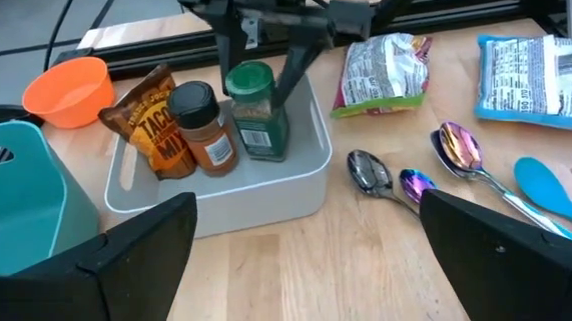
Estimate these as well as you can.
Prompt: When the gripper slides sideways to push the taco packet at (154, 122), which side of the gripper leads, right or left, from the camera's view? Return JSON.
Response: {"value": "left"}

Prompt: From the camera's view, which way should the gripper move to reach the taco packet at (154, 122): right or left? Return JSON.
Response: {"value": "left"}

